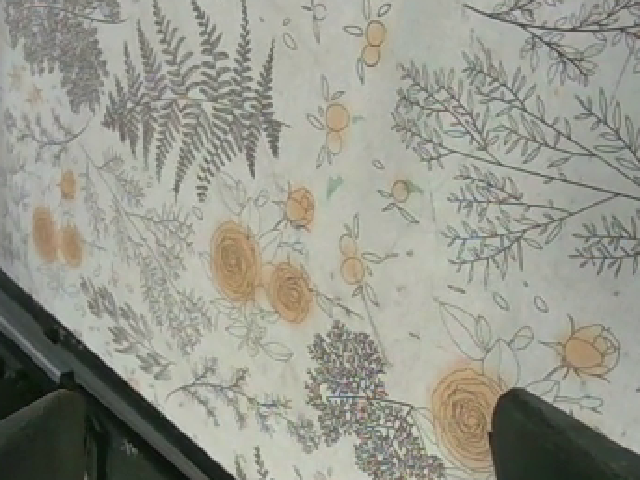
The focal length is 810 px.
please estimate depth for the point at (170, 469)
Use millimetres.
Close to 466 millimetres.
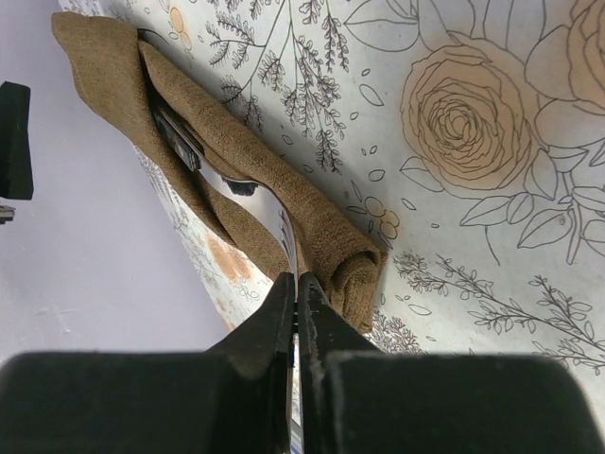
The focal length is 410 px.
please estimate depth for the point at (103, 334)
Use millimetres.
Close to 466 millimetres.
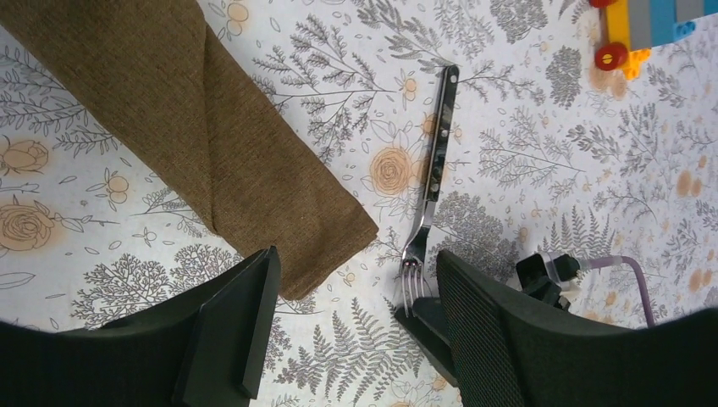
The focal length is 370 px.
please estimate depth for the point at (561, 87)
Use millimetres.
Close to 377 millimetres.
